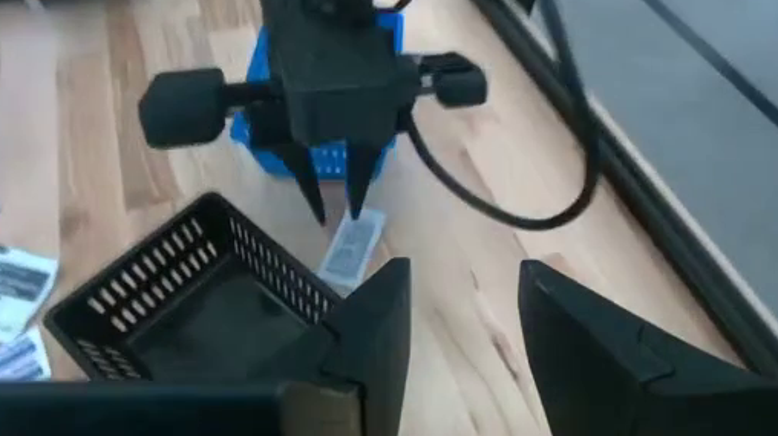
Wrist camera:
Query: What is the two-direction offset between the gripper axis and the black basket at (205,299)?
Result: 0.15 meters left / 0.13 meters down
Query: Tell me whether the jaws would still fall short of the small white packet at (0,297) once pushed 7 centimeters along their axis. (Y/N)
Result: Y
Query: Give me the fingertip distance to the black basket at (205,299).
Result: about 0.27 meters
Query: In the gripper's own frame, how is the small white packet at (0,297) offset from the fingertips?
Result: 0.28 meters left / 0.12 meters down / 0.18 meters forward
